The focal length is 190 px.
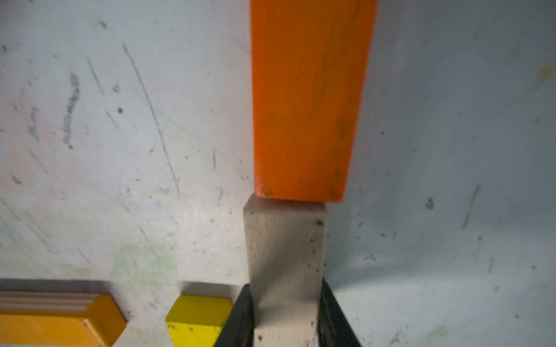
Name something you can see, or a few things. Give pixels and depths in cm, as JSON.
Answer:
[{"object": "tan block", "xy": [284, 249], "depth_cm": 6.9}, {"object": "orange block", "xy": [307, 104], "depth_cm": 5.1}]

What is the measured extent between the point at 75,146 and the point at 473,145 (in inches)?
5.75

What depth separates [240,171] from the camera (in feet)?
0.249

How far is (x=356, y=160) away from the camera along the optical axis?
0.068m

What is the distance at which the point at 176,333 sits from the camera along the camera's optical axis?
0.322 ft

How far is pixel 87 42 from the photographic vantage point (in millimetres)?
63

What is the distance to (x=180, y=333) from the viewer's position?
98mm

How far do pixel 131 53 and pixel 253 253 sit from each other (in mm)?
74

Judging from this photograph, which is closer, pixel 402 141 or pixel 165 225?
pixel 402 141

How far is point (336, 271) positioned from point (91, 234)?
0.395ft

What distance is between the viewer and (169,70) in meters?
0.064

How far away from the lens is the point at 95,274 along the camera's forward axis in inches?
4.26

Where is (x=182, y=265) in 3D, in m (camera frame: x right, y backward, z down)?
(-0.050, -0.099, 0.041)

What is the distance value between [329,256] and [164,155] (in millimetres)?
80

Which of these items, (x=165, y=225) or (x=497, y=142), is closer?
(x=497, y=142)

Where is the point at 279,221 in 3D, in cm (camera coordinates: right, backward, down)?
(0.0, -6.5, 1.3)

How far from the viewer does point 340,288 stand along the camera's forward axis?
0.095 meters

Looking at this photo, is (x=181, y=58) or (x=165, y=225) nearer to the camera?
(x=181, y=58)
